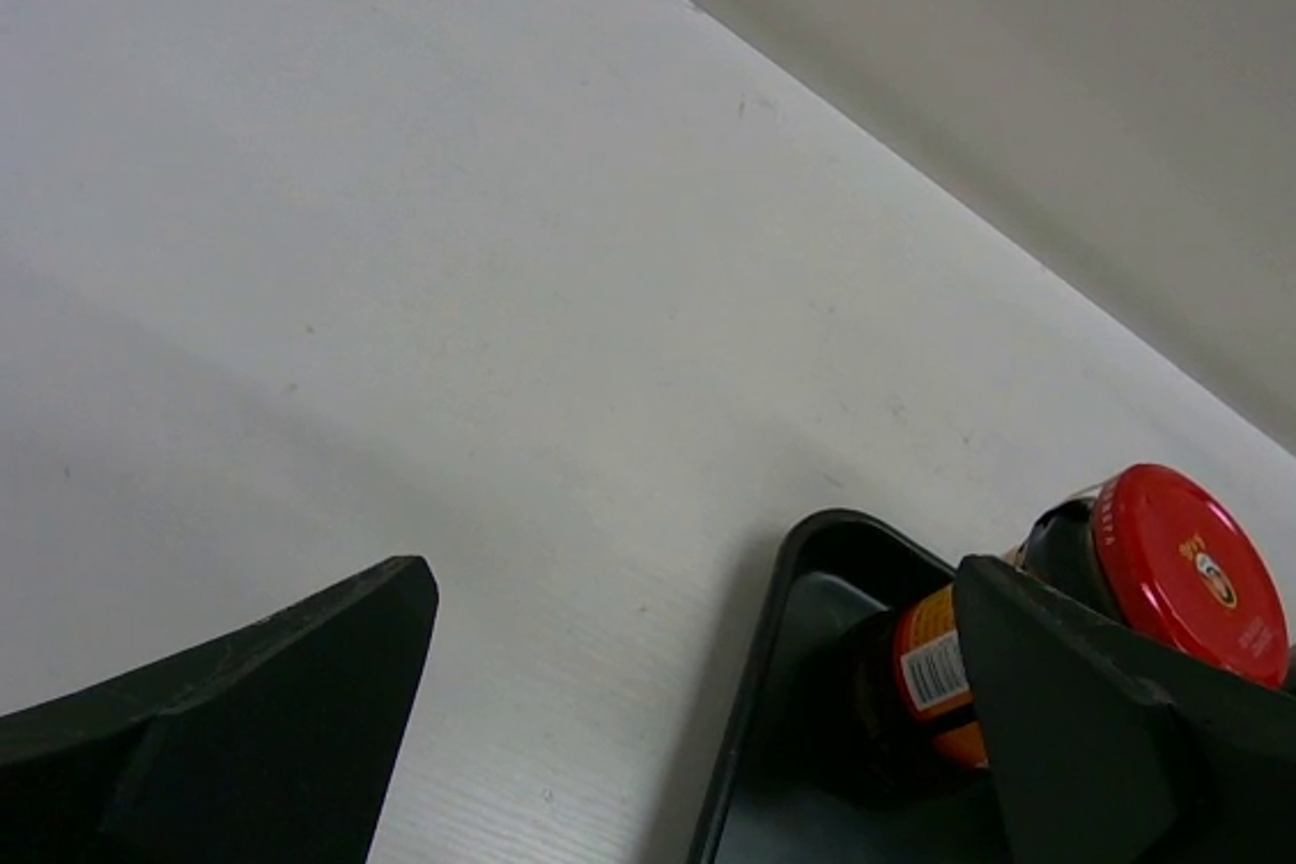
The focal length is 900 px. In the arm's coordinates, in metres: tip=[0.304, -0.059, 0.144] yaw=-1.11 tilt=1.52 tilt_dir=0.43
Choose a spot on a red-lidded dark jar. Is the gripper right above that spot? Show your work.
Red-lidded dark jar: pixel (1145, 550)
Going straight down, the gripper lands at: (444, 783)
Error right in the image ≈ 0.125 m
Error up in the image ≈ 0.041 m
Image right, in the arm's axes = (cos(yaw), sin(yaw)) = (cos(-1.11), sin(-1.11)) = (0.445, -0.896)
Image up, in the arm's axes = (-sin(yaw), cos(yaw)) = (0.896, 0.445)
Move = error right × image right + error up × image up = 0.125 × (0.445, -0.896) + 0.041 × (0.896, 0.445) = (0.092, -0.094) m
New position = tip + move = (0.304, -0.059) + (0.092, -0.094) = (0.396, -0.153) m
Length of the move = √(0.092² + (-0.094)²) = 0.132 m
Lined up (within 0.02 m)? 0.132 ≥ 0.02, so no
